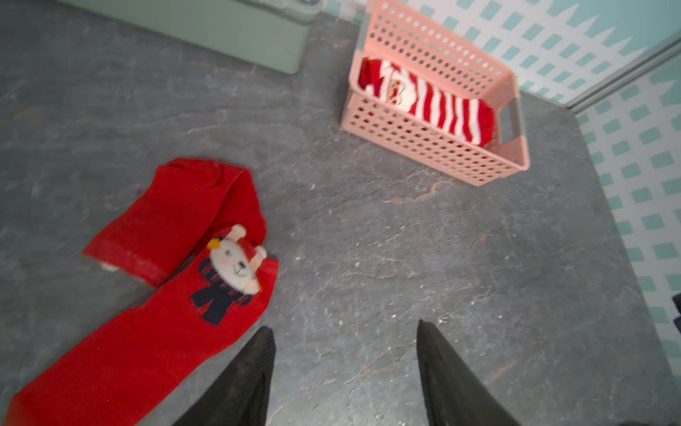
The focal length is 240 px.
Q: How far forward until the jaws are level with the bear sock at pixel x=166, y=324? No need to be exact.
A: I'd say 8 centimeters.
Q: Which direction and how far sideways to align the fingertips with the bear sock at pixel x=166, y=324? No need to be exact.
A: 16 centimeters to the left, roughly.
